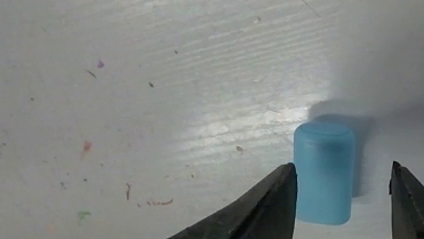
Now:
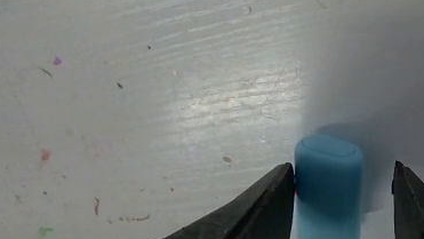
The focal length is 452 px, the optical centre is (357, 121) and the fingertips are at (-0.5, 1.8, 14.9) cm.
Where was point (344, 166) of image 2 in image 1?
[338, 144]
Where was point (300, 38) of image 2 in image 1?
[300, 42]
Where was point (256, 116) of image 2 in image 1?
[264, 110]
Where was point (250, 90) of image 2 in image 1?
[259, 88]
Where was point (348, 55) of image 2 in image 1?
[341, 56]
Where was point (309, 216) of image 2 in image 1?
[307, 196]
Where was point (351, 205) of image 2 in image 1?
[345, 180]
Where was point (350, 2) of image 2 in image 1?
[341, 12]
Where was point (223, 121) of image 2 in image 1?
[236, 115]
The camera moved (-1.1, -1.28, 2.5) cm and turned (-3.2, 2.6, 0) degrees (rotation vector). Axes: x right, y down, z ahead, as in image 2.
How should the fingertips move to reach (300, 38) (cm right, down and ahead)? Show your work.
In image 1: (300, 42)
Lens distortion: small
Without the rotation = (300, 42) rotated by (3.2, -2.6, 0) degrees = (278, 15)
Shift in y = 15 - 38 = -23 px
Pixels from centre = 15 - 121 = -106 px
Depth = (focal length * move down - pixels from centre * move ahead) / shift = (452 * (-1.28) - (-106) * 2.5) / (-23) = (-578.56 - (-265)) / (-23) = -313.56 / (-23) = 13.6 cm
Right of the camera = (x - centre x) * depth / focal length = (300 - 357) * 13.6 / 452 = -1.7 cm
Down from the camera = (y - centre y) * depth / focal length = (38 - 121) * 13.6 / 452 = -2.5 cm
From the fingertips = (right, down, depth) - fingertips = (-1.7, -2.5, 13.6) - (-0.5, 1.8, 14.9) = (-1.2, -4.3, -1.3) cm
If I closed now, would that point be between the fingertips? no
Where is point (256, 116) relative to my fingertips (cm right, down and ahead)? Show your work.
In image 1: (264, 110)
Lens distortion: small
Without the rotation = (264, 110) rotated by (3.2, -2.6, 0) degrees = (242, 84)
Shift in y = 84 - 116 = -32 px
Pixels from centre = 84 - 121 = -37 px
Depth = (focal length * move down - pixels from centre * move ahead) / shift = (452 * (-1.28) - (-37) * 2.5) / (-32) = (-578.56 - (-92.5)) / (-32) = -486.06 / (-32) = 15.2 cm
Right of the camera = (x - centre x) * depth / focal length = (256 - 357) * 15.2 / 452 = -3.4 cm
Down from the camera = (y - centre y) * depth / focal length = (116 - 121) * 15.2 / 452 = -0.2 cm
From the fingertips = (right, down, depth) - fingertips = (-3.4, -0.2, 15.2) - (-0.5, 1.8, 14.9) = (-2.9, -2.0, 0.3) cm
If I closed now, would that point be between the fingertips? no
